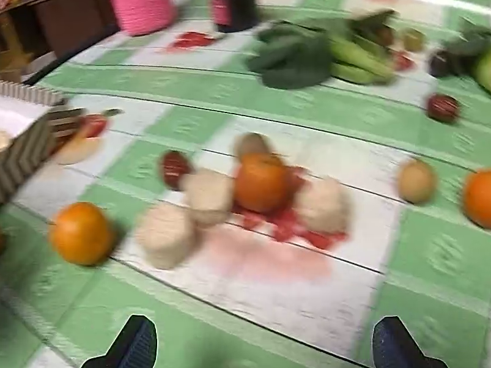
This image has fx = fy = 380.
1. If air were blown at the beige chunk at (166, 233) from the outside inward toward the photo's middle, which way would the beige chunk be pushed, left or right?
right
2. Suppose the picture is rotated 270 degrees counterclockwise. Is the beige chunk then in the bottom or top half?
top
